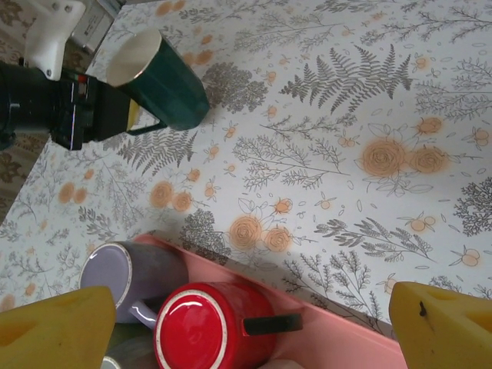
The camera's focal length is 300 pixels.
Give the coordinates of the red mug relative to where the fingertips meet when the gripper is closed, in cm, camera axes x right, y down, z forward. -2.5, 7.6, 14.2
